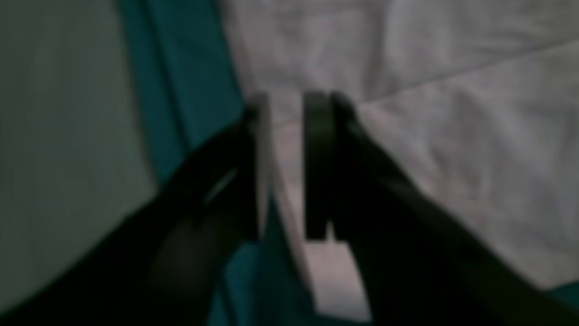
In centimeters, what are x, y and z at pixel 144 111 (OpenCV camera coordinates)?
(-10.4, -3.7, 25.2)

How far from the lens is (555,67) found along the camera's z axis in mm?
202

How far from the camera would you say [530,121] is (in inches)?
8.00

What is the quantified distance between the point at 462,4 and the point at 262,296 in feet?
0.74

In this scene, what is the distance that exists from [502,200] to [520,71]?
0.08 meters

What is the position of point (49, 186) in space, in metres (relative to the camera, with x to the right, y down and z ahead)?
(-0.178, 0.017, 0.264)

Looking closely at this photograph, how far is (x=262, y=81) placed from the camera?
0.24m

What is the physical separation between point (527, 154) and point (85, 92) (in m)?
0.30

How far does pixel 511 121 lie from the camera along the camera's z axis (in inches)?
8.08

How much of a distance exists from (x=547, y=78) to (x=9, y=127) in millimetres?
380

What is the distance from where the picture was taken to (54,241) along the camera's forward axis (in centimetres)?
26.0

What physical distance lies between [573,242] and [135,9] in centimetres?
32.6

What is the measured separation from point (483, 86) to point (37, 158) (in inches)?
12.52

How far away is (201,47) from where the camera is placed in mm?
246

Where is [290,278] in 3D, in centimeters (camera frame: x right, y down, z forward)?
(0.1, 7.4, 22.8)

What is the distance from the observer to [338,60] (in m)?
0.23

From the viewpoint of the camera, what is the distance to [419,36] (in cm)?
21.8

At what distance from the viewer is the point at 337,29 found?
229mm
